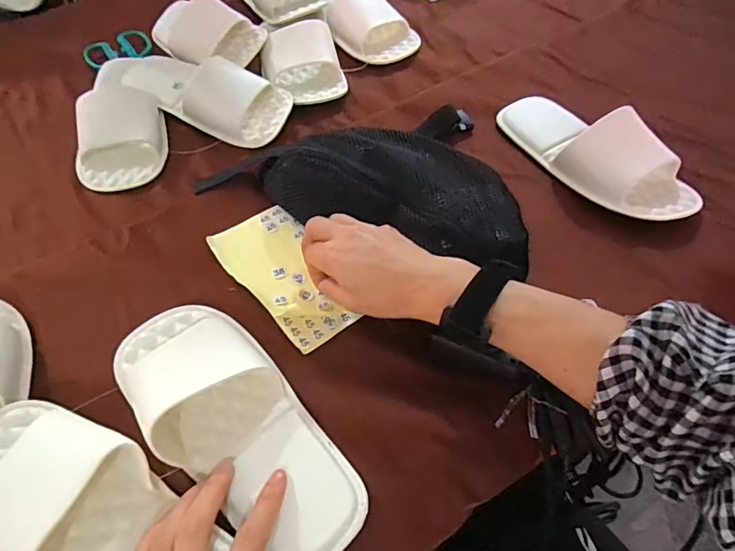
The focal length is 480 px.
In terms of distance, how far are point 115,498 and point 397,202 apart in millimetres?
313

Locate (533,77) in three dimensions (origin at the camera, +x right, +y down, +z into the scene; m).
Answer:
(0.220, -0.261, 0.628)

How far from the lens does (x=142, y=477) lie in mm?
338

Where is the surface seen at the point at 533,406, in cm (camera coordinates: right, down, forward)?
(12.7, 10.0, 36.7)

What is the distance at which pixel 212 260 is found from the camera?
1.534ft

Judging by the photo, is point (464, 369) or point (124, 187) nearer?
point (464, 369)

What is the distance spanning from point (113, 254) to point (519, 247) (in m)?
0.387

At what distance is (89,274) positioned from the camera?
0.466 metres

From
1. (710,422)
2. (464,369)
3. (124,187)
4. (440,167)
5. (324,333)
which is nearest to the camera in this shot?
(710,422)

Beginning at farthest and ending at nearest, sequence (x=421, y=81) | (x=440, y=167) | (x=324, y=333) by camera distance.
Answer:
(x=421, y=81), (x=440, y=167), (x=324, y=333)

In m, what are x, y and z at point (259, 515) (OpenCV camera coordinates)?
(-0.068, 0.151, 0.306)

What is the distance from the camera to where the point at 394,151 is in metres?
0.475

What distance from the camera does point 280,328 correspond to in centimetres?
41.6

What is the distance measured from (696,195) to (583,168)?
11.2 cm

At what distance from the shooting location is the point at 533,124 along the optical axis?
0.548 meters

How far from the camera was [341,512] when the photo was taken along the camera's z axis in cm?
32.1

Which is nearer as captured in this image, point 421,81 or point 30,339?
point 30,339

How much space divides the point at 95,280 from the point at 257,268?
0.153 m

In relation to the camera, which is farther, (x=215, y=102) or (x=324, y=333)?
(x=215, y=102)

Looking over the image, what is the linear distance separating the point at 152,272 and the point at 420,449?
0.976ft

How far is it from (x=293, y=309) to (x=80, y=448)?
0.611 feet

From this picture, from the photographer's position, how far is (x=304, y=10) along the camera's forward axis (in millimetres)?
704

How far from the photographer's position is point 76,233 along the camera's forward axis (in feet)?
1.646
